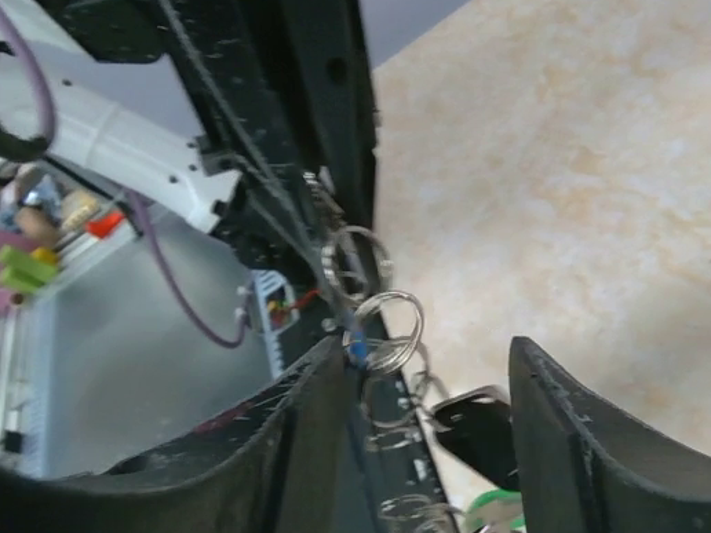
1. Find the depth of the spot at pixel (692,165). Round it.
approx. 47 cm
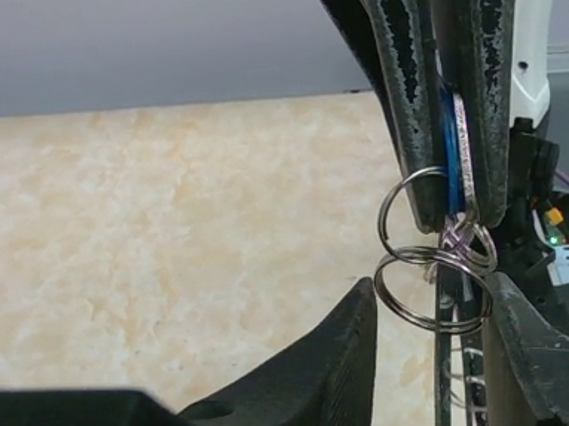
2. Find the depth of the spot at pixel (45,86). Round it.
approx. 86 cm
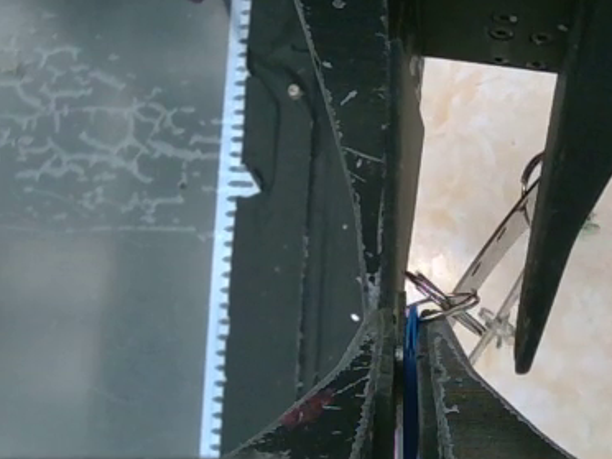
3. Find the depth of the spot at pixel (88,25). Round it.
approx. 57 cm
